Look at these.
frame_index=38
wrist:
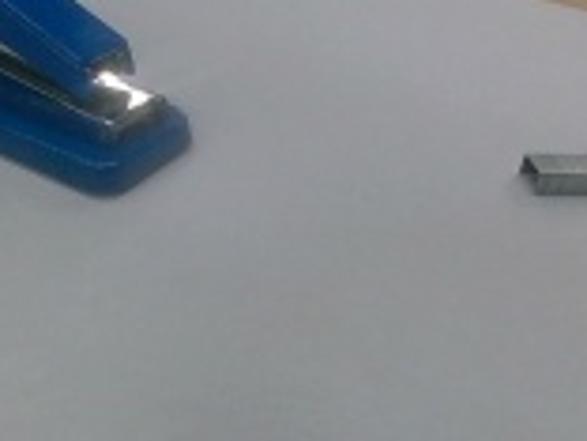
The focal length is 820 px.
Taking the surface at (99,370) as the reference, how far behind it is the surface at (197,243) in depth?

1.7 inches

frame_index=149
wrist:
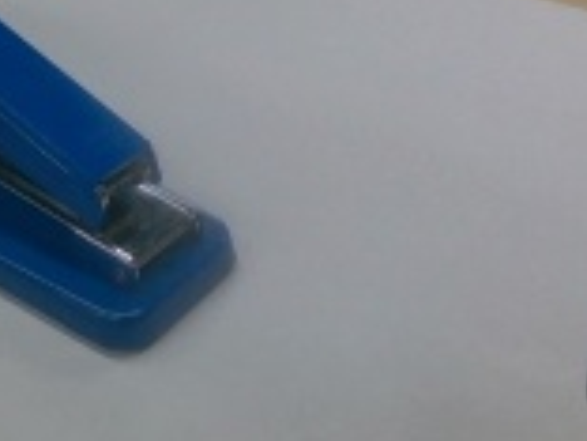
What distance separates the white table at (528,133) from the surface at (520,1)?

4.1 inches

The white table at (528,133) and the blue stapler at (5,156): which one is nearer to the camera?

the blue stapler

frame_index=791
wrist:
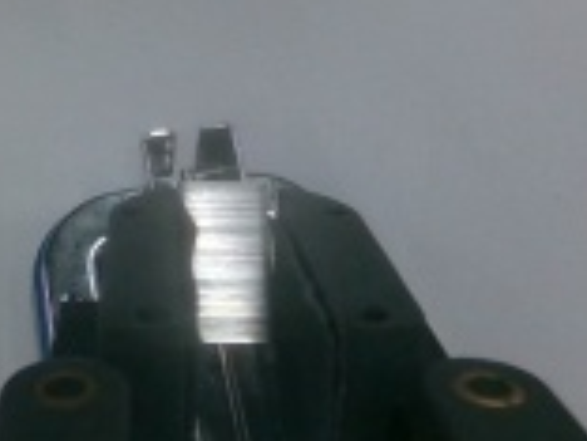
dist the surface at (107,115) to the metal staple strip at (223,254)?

3.5 inches

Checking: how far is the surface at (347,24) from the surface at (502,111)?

1.5 inches

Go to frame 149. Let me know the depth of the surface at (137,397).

7.2 inches

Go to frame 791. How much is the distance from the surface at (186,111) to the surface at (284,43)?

1.1 inches

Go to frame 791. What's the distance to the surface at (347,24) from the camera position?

7.6 inches

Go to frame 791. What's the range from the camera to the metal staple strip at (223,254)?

3.7 inches

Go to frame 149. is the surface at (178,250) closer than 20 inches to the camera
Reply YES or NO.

YES

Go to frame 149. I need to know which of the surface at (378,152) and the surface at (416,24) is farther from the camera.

the surface at (416,24)

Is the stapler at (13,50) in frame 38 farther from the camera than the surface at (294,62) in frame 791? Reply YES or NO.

YES

